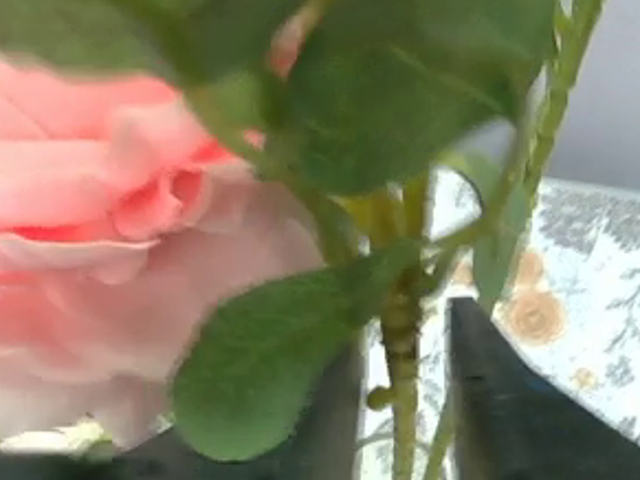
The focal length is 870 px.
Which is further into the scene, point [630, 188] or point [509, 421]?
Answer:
point [630, 188]
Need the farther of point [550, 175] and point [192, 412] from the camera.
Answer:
point [550, 175]
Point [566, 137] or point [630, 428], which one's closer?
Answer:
point [630, 428]
